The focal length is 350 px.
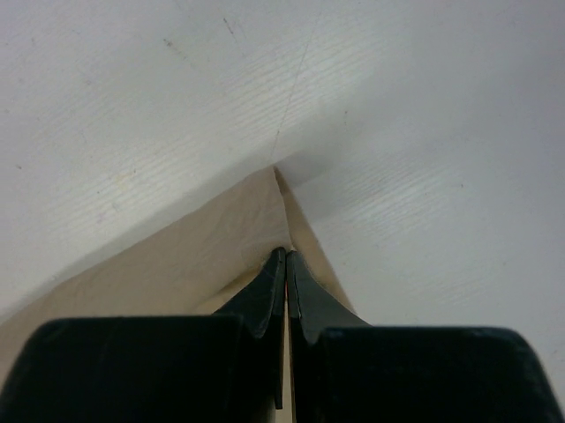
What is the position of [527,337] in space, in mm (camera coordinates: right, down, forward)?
(192, 98, 277)

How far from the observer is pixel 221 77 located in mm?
240

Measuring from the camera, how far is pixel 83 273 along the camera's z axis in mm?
285

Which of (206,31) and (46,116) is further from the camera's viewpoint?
(46,116)

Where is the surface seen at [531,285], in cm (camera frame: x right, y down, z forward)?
(18.7, 5.3, 26.5)

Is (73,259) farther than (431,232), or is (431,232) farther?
(73,259)

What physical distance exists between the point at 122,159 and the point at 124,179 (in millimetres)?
15

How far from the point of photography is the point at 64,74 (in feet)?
0.81

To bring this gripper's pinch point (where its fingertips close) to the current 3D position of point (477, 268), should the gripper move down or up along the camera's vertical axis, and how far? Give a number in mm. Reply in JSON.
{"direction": "down", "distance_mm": 21}

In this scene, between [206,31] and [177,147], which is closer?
[206,31]

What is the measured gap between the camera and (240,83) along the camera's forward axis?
0.24 m

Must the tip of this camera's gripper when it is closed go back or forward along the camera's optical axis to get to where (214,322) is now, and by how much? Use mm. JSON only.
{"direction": "back", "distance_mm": 115}

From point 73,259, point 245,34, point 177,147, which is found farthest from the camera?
point 73,259

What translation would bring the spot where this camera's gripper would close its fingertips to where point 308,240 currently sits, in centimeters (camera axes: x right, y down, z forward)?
(1.6, 0.0, 11.6)

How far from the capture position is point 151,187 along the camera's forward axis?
264 mm

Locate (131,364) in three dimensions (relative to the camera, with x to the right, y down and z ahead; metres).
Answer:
(-0.014, 0.013, 0.031)

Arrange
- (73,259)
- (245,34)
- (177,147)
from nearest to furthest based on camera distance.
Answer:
(245,34)
(177,147)
(73,259)

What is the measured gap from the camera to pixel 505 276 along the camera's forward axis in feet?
0.87

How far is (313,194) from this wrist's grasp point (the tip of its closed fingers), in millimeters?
115

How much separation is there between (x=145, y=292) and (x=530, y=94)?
298mm

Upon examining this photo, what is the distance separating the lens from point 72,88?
0.25 metres

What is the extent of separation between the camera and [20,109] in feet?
0.84

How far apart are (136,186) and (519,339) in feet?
0.89

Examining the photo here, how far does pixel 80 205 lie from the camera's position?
272 mm

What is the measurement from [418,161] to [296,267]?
16.5 centimetres

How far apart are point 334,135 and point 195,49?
0.367ft

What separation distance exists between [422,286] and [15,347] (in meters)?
0.35
